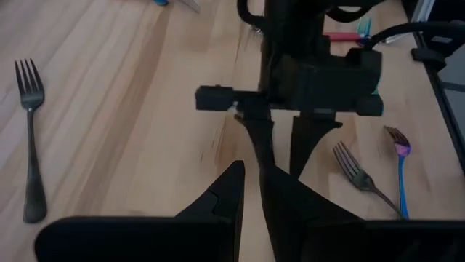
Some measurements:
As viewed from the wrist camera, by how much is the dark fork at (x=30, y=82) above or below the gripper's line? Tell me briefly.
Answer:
Offset is 1.4 centimetres up.
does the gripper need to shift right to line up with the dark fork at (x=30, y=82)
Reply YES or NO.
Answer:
NO.
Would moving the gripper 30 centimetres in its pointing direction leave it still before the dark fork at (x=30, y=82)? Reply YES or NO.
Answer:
NO.
